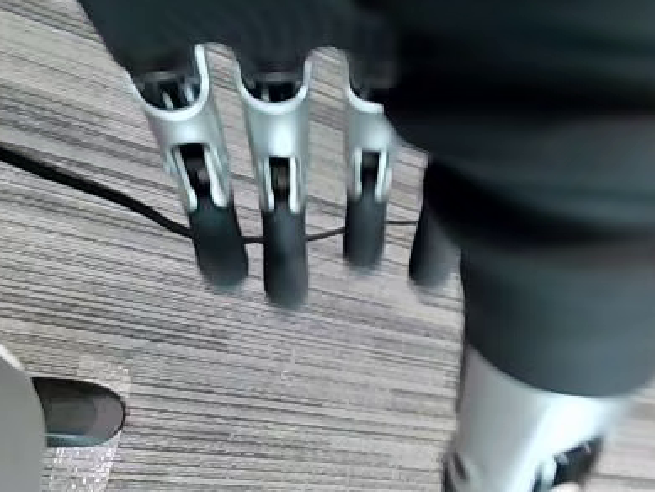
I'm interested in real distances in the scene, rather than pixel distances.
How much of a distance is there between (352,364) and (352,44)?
1.956ft

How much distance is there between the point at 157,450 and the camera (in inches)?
21.18

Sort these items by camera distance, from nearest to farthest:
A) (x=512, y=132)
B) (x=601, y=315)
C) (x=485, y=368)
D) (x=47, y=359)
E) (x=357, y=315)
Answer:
1. (x=512, y=132)
2. (x=601, y=315)
3. (x=485, y=368)
4. (x=47, y=359)
5. (x=357, y=315)

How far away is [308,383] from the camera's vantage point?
62.1 cm

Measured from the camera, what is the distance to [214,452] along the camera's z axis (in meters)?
0.561

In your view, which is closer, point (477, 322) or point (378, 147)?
point (477, 322)

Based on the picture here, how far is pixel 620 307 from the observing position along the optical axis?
0.327ft

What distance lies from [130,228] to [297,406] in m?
0.287

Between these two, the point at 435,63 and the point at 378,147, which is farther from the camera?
the point at 378,147

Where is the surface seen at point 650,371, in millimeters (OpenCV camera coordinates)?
(80, 31, 121)

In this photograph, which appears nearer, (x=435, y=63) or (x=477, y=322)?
(x=435, y=63)

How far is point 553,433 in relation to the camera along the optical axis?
0.132m

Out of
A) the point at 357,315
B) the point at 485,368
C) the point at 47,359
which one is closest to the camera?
the point at 485,368

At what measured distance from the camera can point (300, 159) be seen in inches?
6.22

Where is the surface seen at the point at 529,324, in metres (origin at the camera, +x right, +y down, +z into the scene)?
(0.044, 0.017, 0.108)

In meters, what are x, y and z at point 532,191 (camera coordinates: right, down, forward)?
(0.033, -0.009, 0.083)

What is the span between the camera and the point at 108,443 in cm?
52.3

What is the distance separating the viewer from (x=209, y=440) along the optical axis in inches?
22.10

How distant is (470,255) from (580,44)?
0.042 m

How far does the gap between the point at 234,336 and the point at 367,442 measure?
0.737ft

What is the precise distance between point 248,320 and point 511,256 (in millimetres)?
535

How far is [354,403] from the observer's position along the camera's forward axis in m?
0.639

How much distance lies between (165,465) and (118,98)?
422 millimetres
